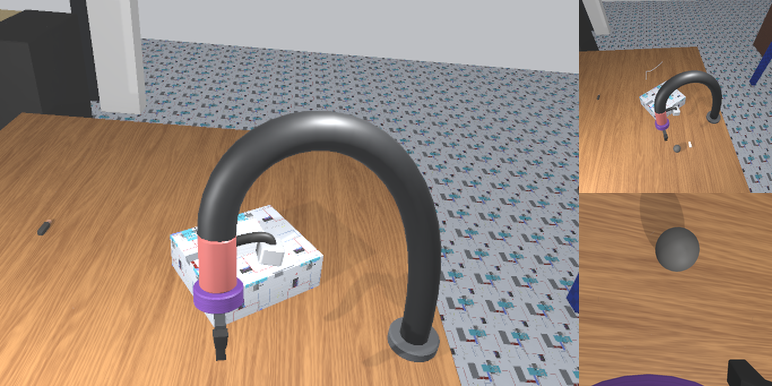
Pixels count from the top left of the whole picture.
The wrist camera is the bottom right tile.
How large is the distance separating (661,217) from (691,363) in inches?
6.68

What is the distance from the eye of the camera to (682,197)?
257mm

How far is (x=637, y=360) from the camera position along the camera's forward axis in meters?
0.275

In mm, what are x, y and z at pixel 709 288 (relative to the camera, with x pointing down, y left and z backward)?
(-1, -38, -286)

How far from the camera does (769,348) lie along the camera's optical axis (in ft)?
1.077

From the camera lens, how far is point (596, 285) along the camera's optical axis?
245 millimetres

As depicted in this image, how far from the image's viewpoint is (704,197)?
26.5 centimetres

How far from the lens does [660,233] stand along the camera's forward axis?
256 mm

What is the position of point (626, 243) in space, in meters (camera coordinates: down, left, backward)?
(-0.047, 0.050, -0.247)

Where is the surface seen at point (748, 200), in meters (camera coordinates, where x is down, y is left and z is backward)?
(-0.097, -0.079, -0.281)

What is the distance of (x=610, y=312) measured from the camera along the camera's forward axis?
0.255 m

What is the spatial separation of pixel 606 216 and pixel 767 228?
18.1cm

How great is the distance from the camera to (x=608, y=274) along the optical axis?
0.247m

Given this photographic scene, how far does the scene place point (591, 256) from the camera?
9.40 inches
